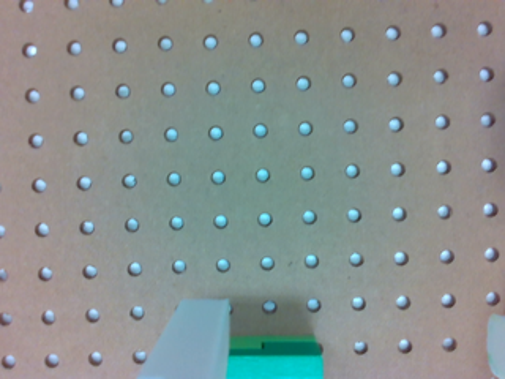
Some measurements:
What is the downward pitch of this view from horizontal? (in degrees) 87
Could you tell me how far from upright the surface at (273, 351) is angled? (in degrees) 1
